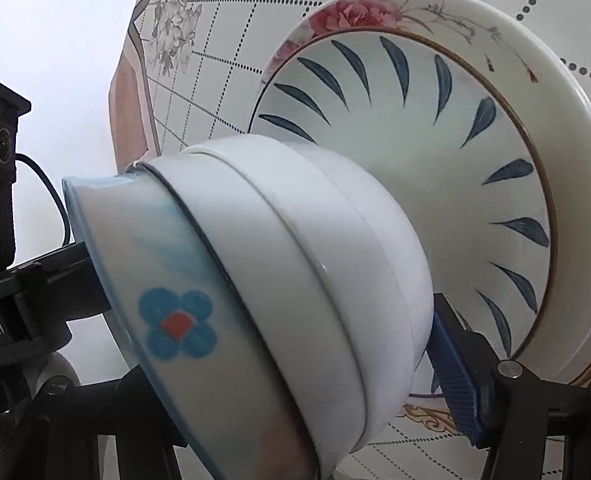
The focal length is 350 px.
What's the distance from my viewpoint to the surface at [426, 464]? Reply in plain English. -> Measured from the camera, the surface at [426, 464] is 0.241 m away.
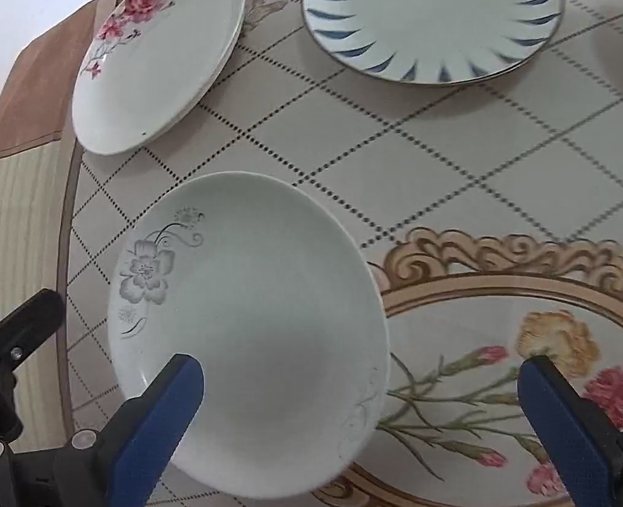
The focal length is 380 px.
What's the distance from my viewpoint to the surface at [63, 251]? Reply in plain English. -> Measured from the camera, the surface at [63, 251] is 0.332 m away.
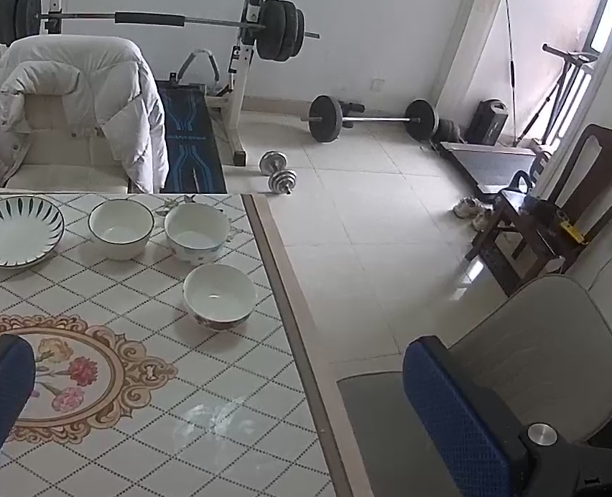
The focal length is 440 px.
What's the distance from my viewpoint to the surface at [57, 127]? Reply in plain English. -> Measured from the camera, the surface at [57, 127] is 1.175 m away.
